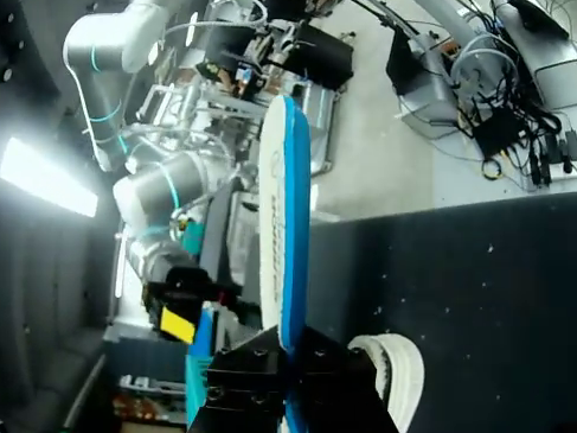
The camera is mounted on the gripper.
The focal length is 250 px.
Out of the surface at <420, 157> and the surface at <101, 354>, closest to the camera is the surface at <420, 157>.
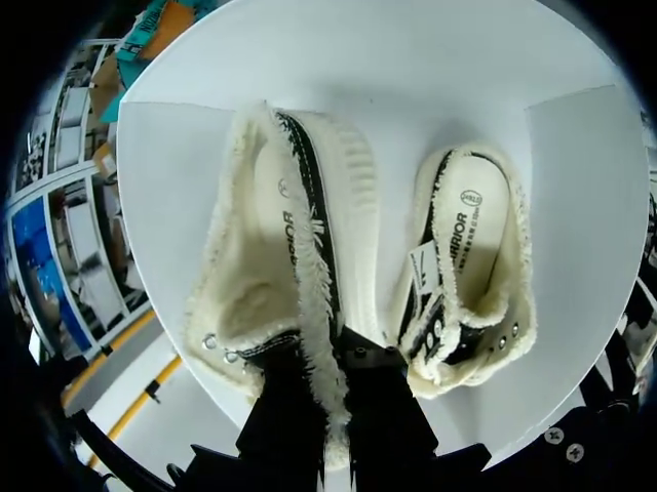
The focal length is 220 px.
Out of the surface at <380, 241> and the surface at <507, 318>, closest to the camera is the surface at <507, 318>.
